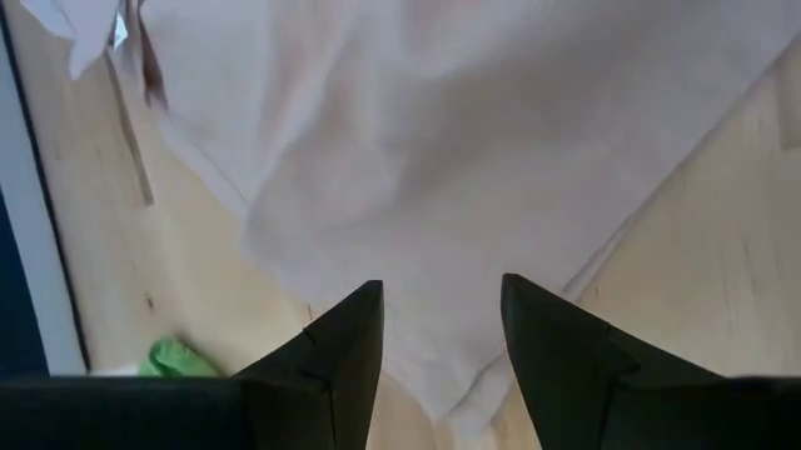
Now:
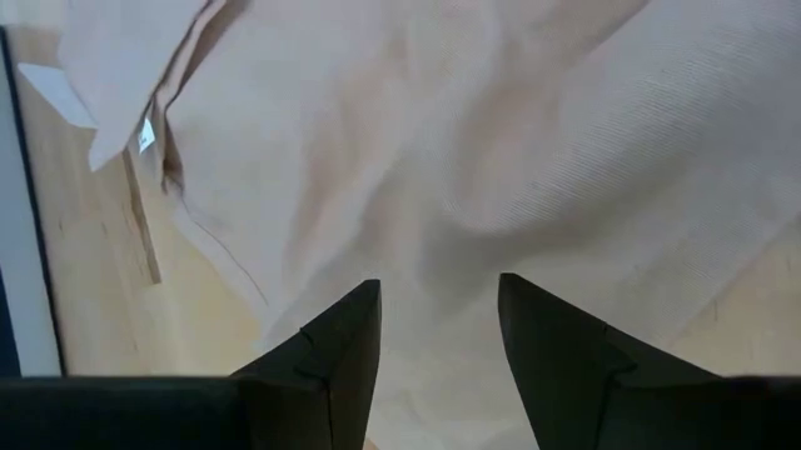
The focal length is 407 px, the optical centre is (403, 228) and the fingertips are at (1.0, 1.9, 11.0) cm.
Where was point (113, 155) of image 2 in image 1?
[90, 62]
